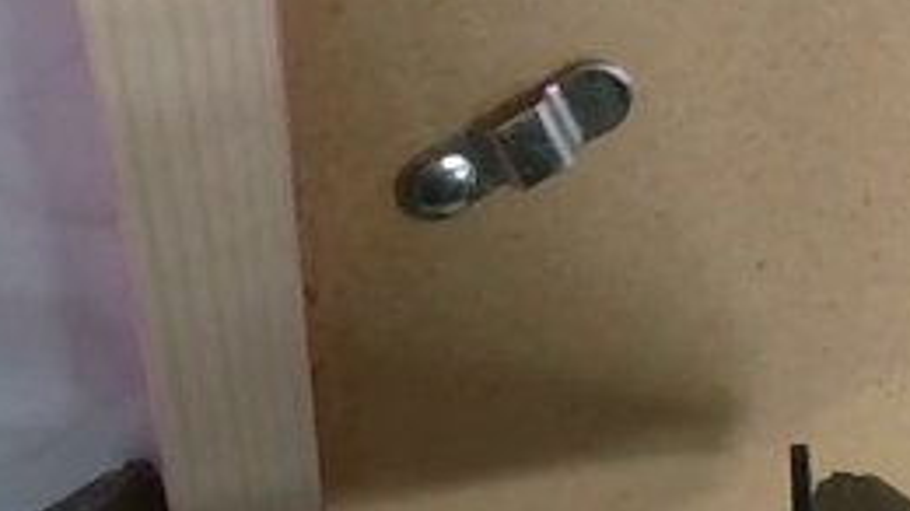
Could you tell me how long the small metal turn clip located at (516,138) is in the real world?
Answer: 2.6 cm
At what distance from the camera does the small metal turn clip located at (516,138) appear?
A. 13.3 cm
B. 53.6 cm
C. 26.7 cm
D. 107.5 cm
Answer: A.
